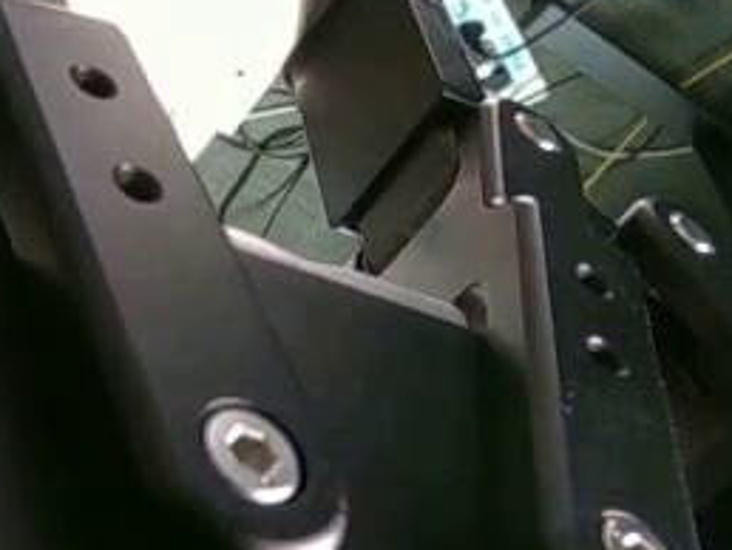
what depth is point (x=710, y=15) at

169 centimetres

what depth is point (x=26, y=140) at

8 centimetres

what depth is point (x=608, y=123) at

179 centimetres

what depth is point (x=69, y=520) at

7 centimetres

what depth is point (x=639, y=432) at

10 centimetres

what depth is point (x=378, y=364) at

10 centimetres

